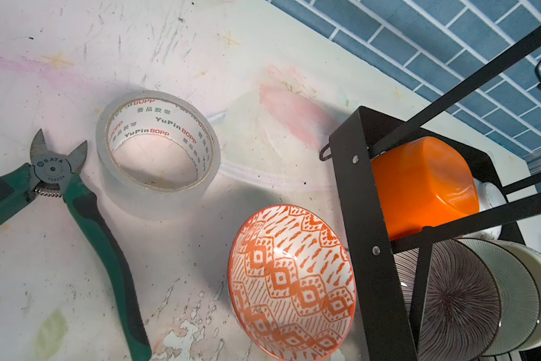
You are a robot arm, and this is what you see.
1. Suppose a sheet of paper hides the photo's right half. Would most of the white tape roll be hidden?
no
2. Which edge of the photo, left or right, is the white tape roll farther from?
right
